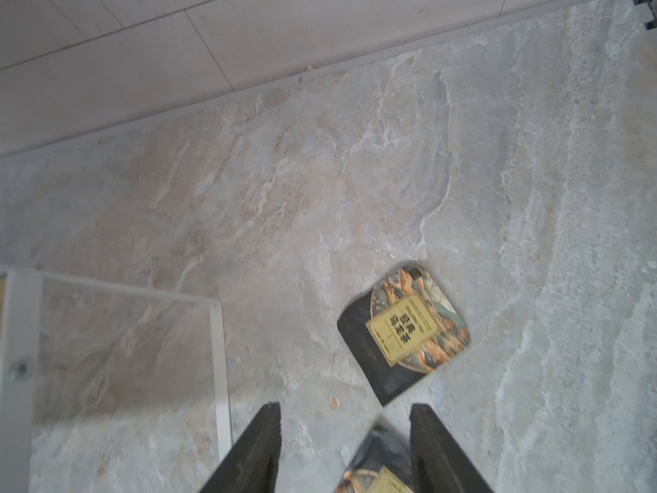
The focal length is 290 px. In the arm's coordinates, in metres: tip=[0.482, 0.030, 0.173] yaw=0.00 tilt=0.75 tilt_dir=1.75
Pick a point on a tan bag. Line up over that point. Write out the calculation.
Tan bag: at (403, 331)
Spot straight below the gripper: (375, 369)
Gap right in the image ≈ 0.025 m
Gap up in the image ≈ 0.028 m
Image right, in the arm's axes = (cos(yaw), sin(yaw)) = (cos(0.00), sin(0.00)) = (1.000, 0.000)
Image up, in the arm's axes = (-sin(yaw), cos(yaw)) = (0.000, 1.000)
Move = gap right × image right + gap up × image up = 0.025 × (1.000, 0.000) + 0.028 × (0.000, 1.000) = (0.025, 0.028) m
Target = tip + move = (0.482, 0.030) + (0.025, 0.028) = (0.507, 0.058) m
Length of the move = √(0.025² + 0.028²) = 0.038 m
Already lined up (within 0.02 m)? 0.038 ≥ 0.02, so no
